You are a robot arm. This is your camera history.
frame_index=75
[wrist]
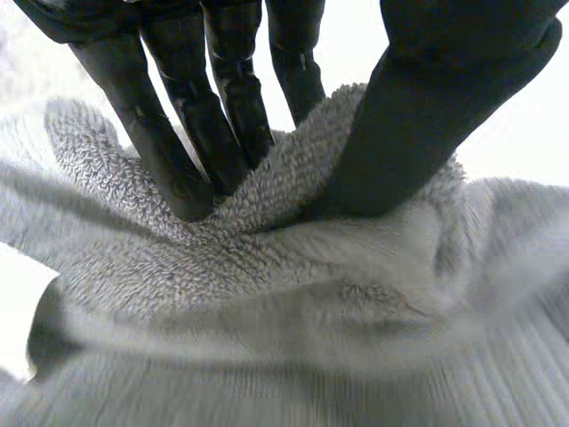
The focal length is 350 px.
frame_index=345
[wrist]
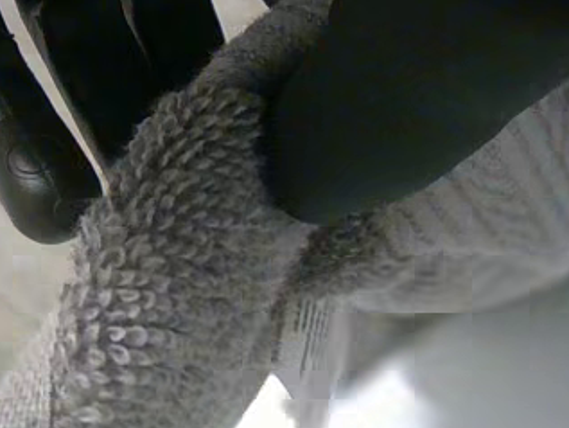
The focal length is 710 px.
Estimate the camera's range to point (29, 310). approx. 668 mm
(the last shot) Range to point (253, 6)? approx. 663 mm
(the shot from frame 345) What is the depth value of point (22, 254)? approx. 655 mm
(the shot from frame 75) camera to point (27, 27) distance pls approx. 590 mm
